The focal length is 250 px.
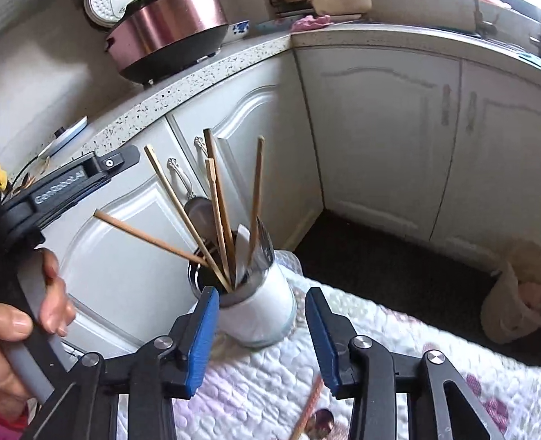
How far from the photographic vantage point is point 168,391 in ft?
0.197

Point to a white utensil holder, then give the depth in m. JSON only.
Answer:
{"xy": [256, 304], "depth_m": 0.234}

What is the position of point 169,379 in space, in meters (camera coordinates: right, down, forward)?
(-0.031, 0.049, 0.063)

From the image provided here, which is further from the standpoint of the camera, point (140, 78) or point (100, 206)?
point (140, 78)

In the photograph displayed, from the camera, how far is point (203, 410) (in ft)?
0.799

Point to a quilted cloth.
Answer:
(399, 349)

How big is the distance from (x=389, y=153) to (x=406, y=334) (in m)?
0.585

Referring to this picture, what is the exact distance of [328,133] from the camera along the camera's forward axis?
2.556 ft

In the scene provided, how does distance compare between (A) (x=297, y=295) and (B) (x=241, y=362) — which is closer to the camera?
(B) (x=241, y=362)

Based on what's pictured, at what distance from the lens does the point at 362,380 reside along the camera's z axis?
0.063 metres

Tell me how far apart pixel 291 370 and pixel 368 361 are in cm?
23.8

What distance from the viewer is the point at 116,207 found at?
378 mm

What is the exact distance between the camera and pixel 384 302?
0.768 metres

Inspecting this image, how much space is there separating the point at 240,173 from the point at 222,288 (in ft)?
1.256

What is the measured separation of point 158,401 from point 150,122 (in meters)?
0.411

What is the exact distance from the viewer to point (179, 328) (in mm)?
87

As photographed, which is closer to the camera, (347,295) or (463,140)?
(347,295)

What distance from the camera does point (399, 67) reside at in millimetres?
479

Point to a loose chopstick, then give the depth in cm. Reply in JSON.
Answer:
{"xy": [303, 423], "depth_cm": 21.0}

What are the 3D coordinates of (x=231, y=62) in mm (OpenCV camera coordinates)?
(-77, -327, 445)
